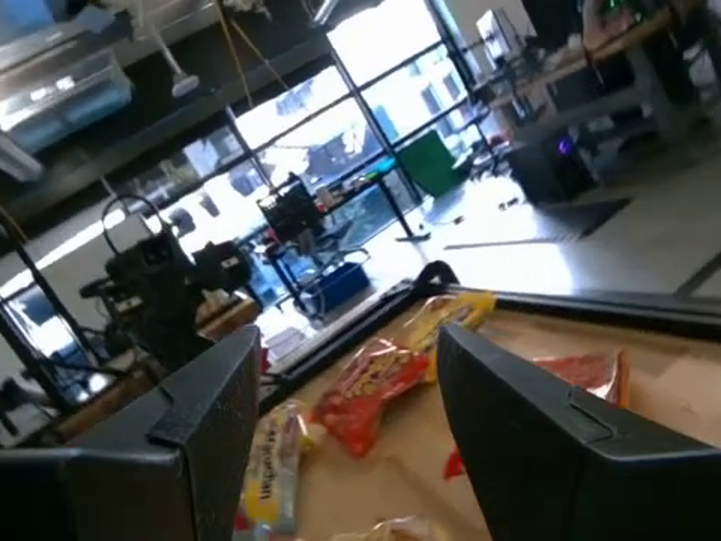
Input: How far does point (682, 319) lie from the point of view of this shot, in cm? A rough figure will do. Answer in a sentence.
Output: In this image, the depth of point (682, 319) is roughly 41 centimetres.
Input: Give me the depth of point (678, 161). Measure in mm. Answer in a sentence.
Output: Point (678, 161) lies at roughly 2765 millimetres from the camera.
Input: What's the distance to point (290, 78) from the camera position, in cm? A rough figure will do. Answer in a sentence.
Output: Seen from the camera, point (290, 78) lies at a depth of 416 centimetres.
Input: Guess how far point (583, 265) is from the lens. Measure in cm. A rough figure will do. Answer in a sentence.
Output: Measured from the camera, point (583, 265) is 226 centimetres away.
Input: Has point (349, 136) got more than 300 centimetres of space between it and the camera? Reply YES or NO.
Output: YES.
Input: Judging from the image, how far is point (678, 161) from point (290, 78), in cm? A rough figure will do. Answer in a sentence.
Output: A straight line from point (678, 161) to point (290, 78) would be 289 centimetres long.
